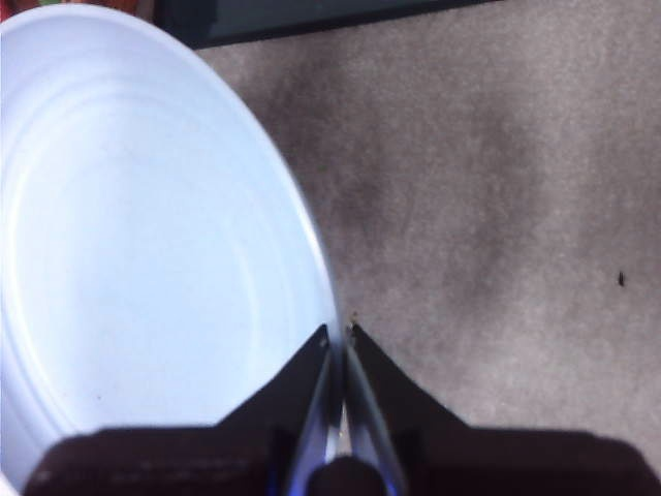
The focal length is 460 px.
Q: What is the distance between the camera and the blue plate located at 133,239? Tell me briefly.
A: About 6.8 in.
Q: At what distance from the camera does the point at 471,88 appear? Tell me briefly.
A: The camera is 8.9 in from the point at 471,88.
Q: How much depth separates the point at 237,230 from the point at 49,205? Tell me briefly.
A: That's about 1.1 in.
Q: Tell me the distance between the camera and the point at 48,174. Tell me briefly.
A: 7.0 in or so.
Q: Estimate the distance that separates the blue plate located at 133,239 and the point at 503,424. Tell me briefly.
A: They're about 6.8 in apart.
